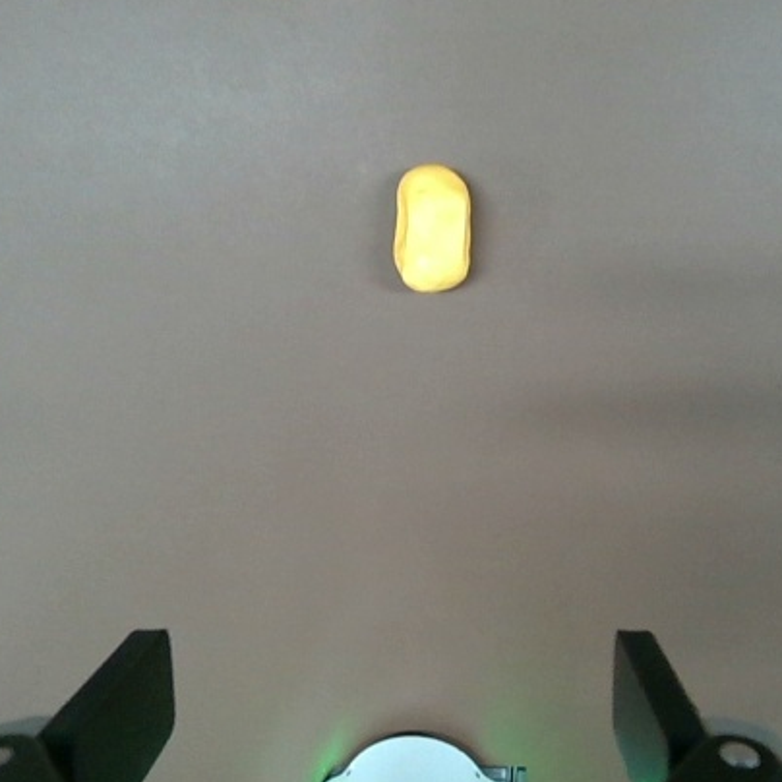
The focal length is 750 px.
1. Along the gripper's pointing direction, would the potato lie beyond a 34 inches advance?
No
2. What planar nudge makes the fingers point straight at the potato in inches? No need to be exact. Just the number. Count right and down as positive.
(+0, -6)
